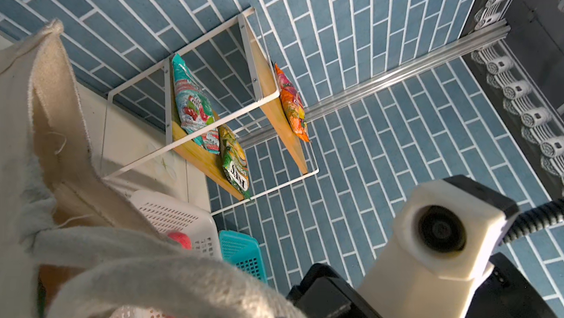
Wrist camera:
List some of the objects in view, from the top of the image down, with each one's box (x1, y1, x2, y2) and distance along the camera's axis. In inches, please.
1. white metal shelf rack: [104, 7, 319, 214]; 19.1 in
2. green snack bag: [172, 54, 219, 153]; 21.5 in
3. orange snack bag: [274, 63, 309, 142]; 25.2 in
4. green snack bag: [218, 124, 251, 198]; 26.4 in
5. teal plastic basket: [219, 231, 267, 283]; 34.6 in

